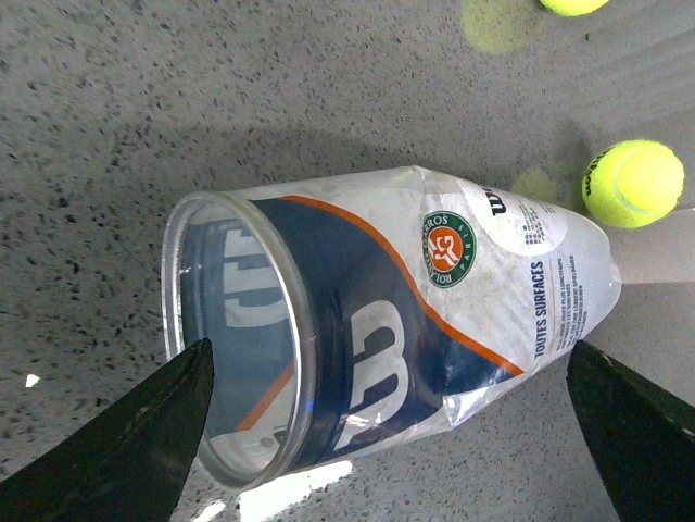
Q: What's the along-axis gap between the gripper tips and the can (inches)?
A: 0.6 inches
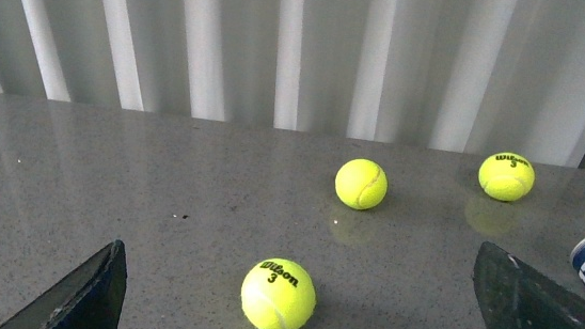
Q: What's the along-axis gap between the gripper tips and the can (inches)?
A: 9.4 inches
